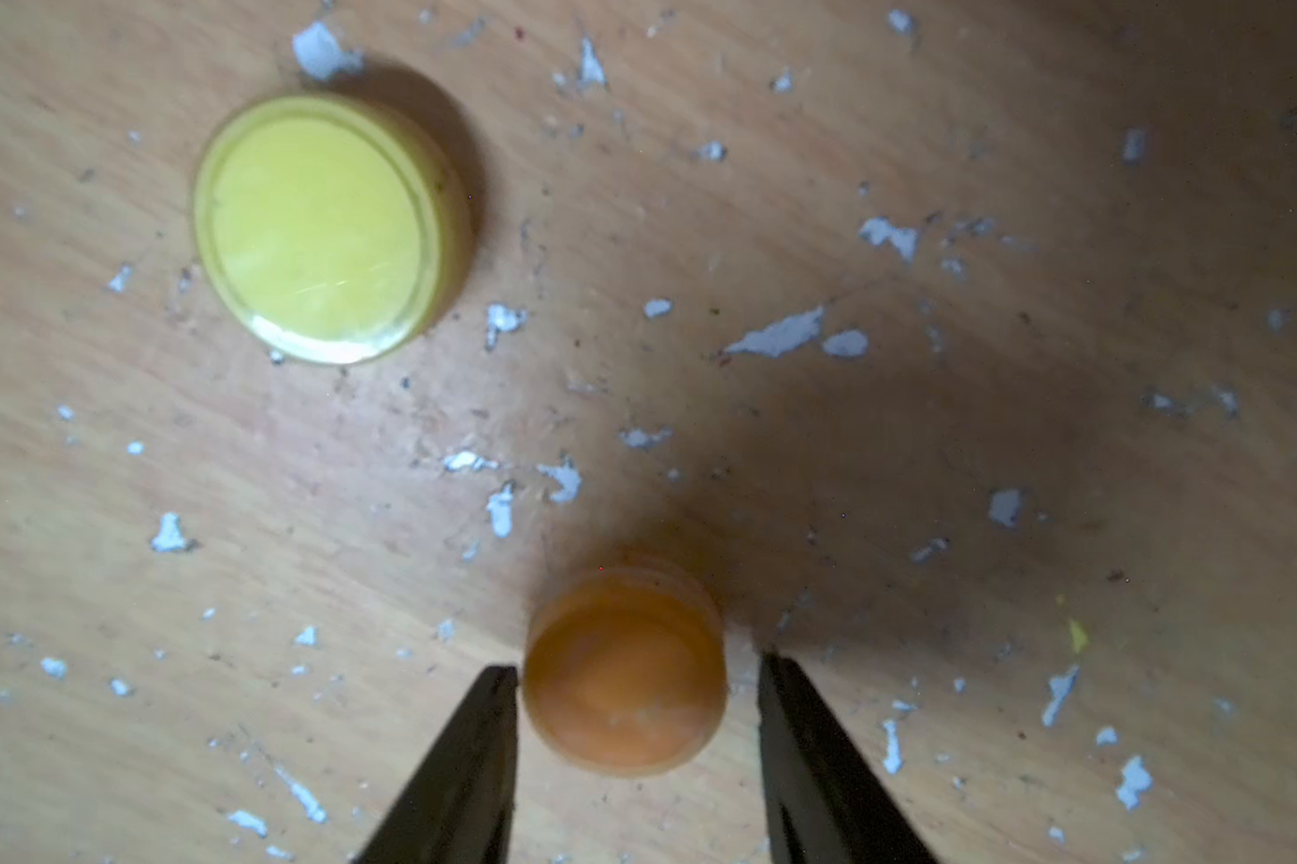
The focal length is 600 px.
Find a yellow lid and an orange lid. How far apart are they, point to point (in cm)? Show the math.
Yellow lid: at (327, 226), depth ≈ 7.8 cm
Orange lid: at (627, 692), depth ≈ 8.8 cm
Gap in the image plane ≈ 7.4 cm
Depth gap = 8.8 - 7.8 = 1.0 cm
Total distance = √(gap in the image plane² + depth gap²) = √(7.4² + 1.0²) = 7.5 cm
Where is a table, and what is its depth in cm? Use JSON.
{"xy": [1008, 101], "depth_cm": 7.9}
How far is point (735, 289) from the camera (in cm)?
8.7
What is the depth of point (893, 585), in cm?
9.9
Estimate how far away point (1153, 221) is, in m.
0.08
